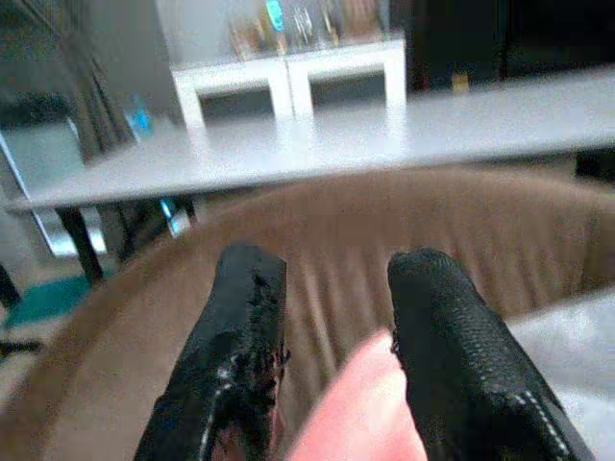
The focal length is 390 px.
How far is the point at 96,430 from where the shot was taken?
36.2cm

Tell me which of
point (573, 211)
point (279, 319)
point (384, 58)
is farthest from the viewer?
point (384, 58)

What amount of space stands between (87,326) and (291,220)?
0.263 meters

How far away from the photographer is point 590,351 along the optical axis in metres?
0.365

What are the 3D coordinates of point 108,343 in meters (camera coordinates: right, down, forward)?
(-0.209, 0.123, 0.407)

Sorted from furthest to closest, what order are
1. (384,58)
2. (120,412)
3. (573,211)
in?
(384,58) > (573,211) > (120,412)

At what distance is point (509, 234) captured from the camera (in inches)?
19.25

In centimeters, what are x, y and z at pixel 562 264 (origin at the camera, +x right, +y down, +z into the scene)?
(30.4, 4.7, 46.9)

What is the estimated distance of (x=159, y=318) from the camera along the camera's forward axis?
1.431ft

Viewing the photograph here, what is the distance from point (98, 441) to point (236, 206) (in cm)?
30.4

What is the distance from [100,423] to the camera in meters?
0.367

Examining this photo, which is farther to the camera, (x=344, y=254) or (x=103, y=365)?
(x=344, y=254)

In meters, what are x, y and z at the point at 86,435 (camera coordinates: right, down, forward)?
(-0.203, 0.192, 0.357)

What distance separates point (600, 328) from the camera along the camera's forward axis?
37.3cm

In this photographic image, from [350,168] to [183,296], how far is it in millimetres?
324

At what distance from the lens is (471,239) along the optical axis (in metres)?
0.496

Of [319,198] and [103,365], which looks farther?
[319,198]

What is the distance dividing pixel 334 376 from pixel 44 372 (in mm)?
317

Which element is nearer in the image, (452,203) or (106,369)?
(106,369)

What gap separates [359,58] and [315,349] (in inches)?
37.29

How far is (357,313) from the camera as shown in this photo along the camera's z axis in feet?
1.620

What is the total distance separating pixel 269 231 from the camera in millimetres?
510

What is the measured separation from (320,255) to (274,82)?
84.3 cm
